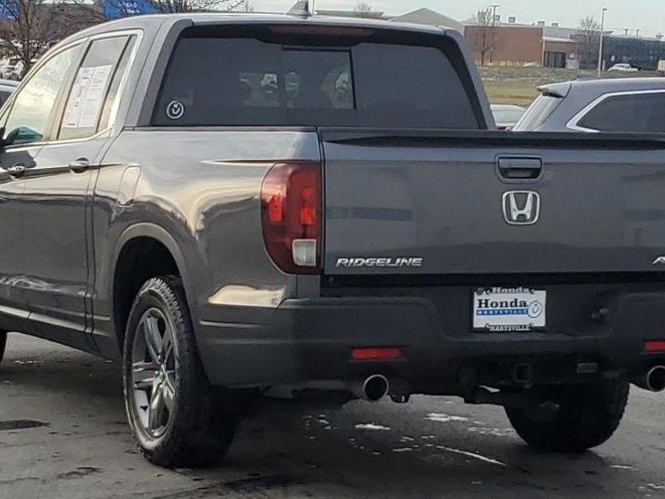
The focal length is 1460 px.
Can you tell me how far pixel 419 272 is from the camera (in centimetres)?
534

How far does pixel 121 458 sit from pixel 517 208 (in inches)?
83.7

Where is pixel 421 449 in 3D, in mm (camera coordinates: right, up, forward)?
(411, -919, 6700)

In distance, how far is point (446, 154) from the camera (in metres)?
5.35

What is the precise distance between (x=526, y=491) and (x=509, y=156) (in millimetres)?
1467

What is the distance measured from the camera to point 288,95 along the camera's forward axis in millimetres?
6809

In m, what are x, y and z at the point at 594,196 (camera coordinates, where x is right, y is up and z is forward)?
(1.00, 0.20, 5.57)

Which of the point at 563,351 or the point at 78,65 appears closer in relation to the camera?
the point at 563,351

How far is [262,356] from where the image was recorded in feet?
17.5

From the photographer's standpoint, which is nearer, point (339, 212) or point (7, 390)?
point (339, 212)

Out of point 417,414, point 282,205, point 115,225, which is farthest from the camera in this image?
point 417,414

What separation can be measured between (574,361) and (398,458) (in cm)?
120

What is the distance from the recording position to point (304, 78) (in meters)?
6.85

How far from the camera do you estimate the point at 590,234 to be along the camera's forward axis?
557 centimetres

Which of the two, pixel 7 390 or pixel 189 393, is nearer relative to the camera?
pixel 189 393

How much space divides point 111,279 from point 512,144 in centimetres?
197

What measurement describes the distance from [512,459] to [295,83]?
200cm

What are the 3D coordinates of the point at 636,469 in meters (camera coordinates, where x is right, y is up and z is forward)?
(1.34, -0.97, 6.45)

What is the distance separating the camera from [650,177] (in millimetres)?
5678

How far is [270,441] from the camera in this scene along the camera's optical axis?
6788 mm

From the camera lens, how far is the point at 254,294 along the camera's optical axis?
5.34m

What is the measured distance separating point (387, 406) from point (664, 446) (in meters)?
1.52

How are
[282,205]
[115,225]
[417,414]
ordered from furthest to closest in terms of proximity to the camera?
1. [417,414]
2. [115,225]
3. [282,205]
